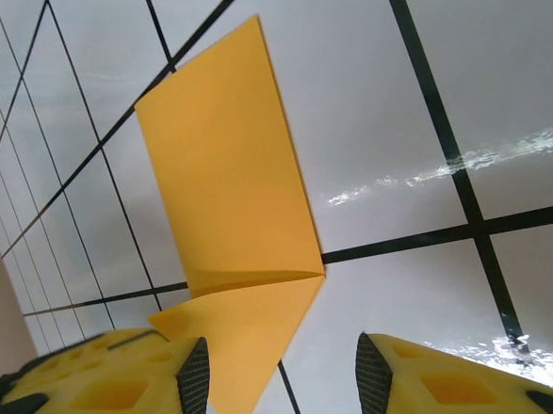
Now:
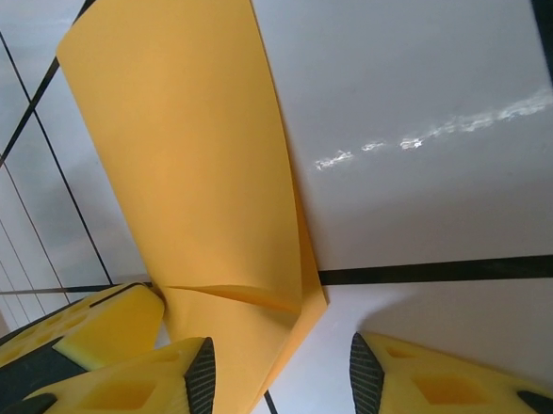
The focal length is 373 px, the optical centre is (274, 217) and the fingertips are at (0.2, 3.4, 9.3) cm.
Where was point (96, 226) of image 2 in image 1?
[147, 245]
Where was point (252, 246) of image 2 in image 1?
[274, 241]
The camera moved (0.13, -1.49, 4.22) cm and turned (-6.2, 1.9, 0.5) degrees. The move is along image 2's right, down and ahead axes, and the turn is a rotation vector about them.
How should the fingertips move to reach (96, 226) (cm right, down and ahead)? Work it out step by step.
In image 1: (147, 245)
Lens distortion: small
Without the rotation = (147, 245) rotated by (6.2, -1.9, -0.5) degrees = (133, 206)
Disparity in x = 133 - 96 = 37 px
Pixels from centre = 133 - 274 = -141 px
Depth = (focal length * move right - pixels from centre * move ahead) / disparity = (373 * 0.13 - (-141) * 4.22) / 37 = (48.49 - (-595.02)) / 37 = 643.51 / 37 = 17.4 cm
Right of the camera = (x - centre x) * depth / focal length = (96 - 274) * 17.4 / 373 = -8.3 cm
Down from the camera = (y - centre y) * depth / focal length = (226 - 217) * 17.4 / 373 = 0.4 cm
From the fingertips = (right, down, depth) - fingertips = (-8.3, 0.4, 17.4) - (0.2, 3.4, 9.3) = (-8.5, -3.0, 8.1) cm
Between the fingers? no
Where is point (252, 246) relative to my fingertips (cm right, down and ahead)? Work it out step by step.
In image 1: (274, 241)
Lens distortion: small
Without the rotation = (274, 241) rotated by (6.2, -1.9, -0.5) degrees = (262, 201)
Disparity in y = 201 - 246 = -45 px
Pixels from centre = 201 - 217 = -16 px
Depth = (focal length * move down - pixels from centre * move ahead) / disparity = (373 * (-1.49) - (-16) * 4.22) / (-45) = (-555.77 - (-67.52)) / (-45) = -488.25 / (-45) = 10.8 cm
Right of the camera = (x - centre x) * depth / focal length = (252 - 274) * 10.8 / 373 = -0.6 cm
Down from the camera = (y - centre y) * depth / focal length = (246 - 217) * 10.8 / 373 = 0.8 cm
From the fingertips = (right, down, depth) - fingertips = (-0.6, 0.8, 10.8) - (0.2, 3.4, 9.3) = (-0.8, -2.6, 1.5) cm
Between the fingers? no
